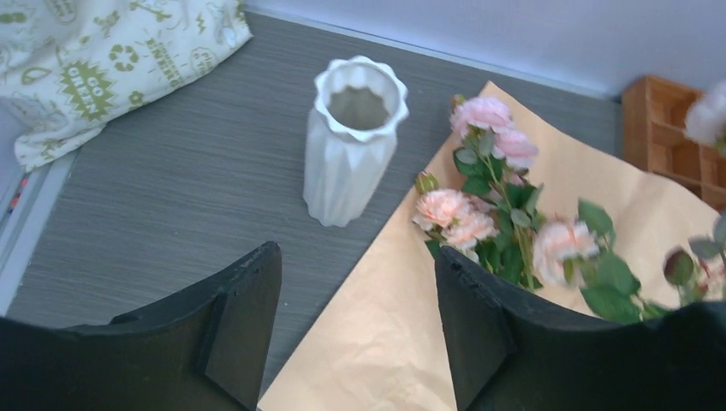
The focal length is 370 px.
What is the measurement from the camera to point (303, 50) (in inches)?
21.92

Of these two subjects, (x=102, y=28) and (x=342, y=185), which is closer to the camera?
(x=342, y=185)

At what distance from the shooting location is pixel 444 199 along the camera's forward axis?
1.483ft

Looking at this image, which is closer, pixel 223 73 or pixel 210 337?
pixel 210 337

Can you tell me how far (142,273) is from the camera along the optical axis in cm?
43.0

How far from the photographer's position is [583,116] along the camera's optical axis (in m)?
0.606

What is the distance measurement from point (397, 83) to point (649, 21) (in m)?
0.465

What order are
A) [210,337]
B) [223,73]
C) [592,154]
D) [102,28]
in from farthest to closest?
[592,154]
[223,73]
[102,28]
[210,337]

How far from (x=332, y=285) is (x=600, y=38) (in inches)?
20.82

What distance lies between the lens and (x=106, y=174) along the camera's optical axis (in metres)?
0.457

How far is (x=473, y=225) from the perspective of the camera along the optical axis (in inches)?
17.98

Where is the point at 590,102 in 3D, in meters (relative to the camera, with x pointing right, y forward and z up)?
(0.384, 0.618, 0.178)

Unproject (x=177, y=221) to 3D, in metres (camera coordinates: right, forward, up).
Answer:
(-0.228, 0.454, -0.016)

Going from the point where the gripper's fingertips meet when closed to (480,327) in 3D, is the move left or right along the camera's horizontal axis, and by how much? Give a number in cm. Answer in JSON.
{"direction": "right", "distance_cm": 3.2}

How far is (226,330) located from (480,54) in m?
0.627

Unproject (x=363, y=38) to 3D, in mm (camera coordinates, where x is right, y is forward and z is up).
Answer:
(1, 582, 268)

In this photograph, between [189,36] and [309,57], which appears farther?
[309,57]

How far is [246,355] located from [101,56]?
0.474m

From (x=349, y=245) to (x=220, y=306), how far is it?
39.4 cm

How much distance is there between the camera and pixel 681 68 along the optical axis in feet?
1.871

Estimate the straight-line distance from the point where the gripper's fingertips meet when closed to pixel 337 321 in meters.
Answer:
0.318

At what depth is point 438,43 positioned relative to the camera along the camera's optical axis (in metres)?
0.598

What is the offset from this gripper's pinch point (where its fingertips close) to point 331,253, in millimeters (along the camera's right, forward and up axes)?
(-37, 324, -40)

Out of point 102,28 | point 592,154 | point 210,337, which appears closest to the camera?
point 210,337

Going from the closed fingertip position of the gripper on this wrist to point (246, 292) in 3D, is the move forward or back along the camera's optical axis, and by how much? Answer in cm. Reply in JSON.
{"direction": "back", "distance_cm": 4.3}

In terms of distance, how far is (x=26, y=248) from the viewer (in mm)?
420

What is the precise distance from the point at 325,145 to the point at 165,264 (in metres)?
0.276
